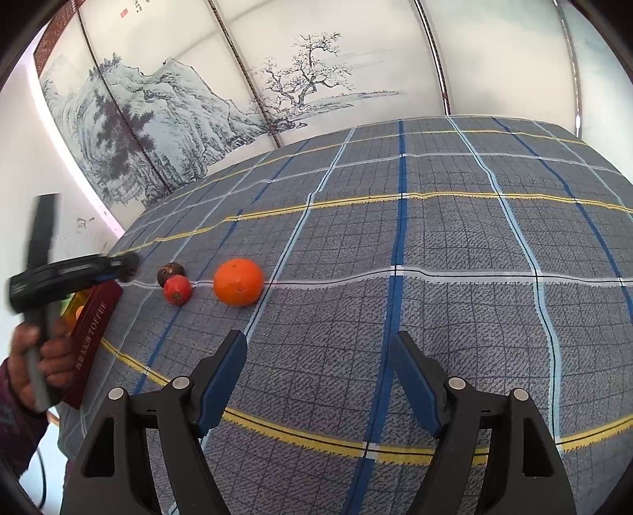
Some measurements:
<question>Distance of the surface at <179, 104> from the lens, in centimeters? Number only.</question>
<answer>55.5</answer>
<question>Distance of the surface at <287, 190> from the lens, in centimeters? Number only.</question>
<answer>32.9</answer>
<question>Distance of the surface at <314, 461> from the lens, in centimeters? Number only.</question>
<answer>9.7</answer>
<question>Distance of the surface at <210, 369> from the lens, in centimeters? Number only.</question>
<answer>7.8</answer>
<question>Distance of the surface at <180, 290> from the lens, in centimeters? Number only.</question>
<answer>21.8</answer>
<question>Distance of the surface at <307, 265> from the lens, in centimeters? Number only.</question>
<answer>20.4</answer>
